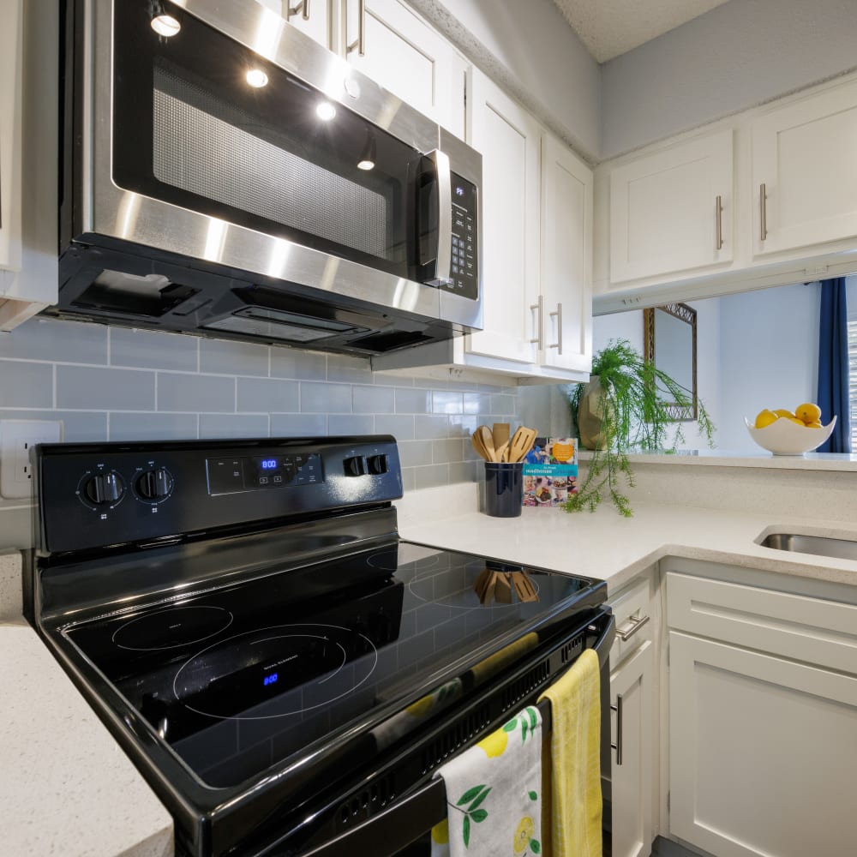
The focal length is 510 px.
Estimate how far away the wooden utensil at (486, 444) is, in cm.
162.3
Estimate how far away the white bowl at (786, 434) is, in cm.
171.4
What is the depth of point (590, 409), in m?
2.10
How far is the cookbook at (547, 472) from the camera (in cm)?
184.6
